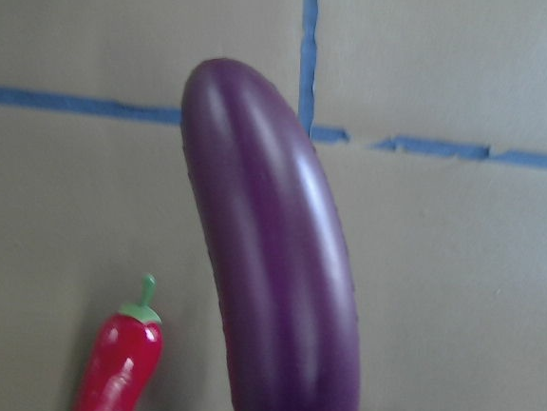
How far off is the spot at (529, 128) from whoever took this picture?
Its depth is about 285 millimeters.

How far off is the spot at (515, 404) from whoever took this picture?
Its depth is about 269 millimeters.

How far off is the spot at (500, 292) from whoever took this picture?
Its depth is about 273 millimeters.

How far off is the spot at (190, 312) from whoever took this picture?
Its depth is about 238 millimeters.

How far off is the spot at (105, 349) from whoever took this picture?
Its depth is about 204 millimeters.

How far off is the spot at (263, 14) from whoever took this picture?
Its depth is about 259 millimeters.

